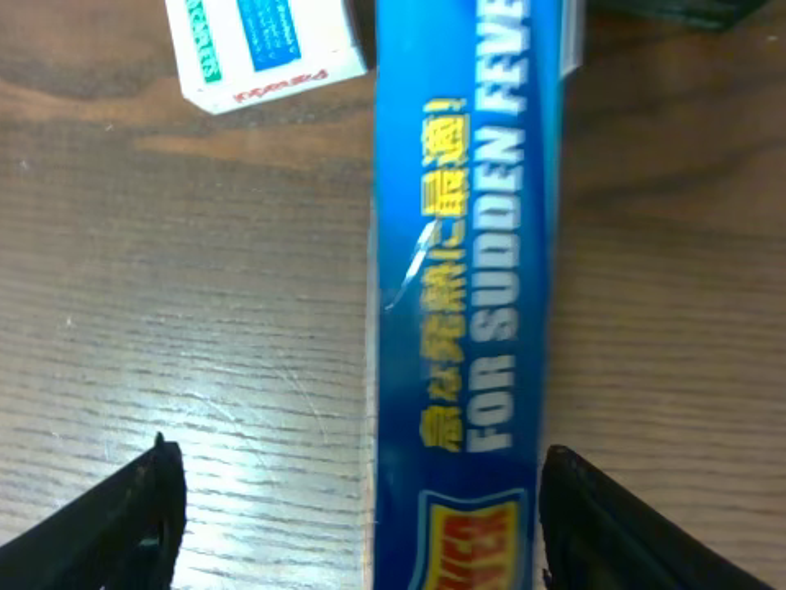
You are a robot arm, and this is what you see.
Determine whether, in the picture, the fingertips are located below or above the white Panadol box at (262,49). Below.
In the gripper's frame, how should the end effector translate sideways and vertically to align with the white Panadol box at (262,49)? Left 0.028 metres / up 0.071 metres.
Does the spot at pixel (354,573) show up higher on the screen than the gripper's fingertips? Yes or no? No.
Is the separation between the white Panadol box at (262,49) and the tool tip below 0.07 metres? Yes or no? No.
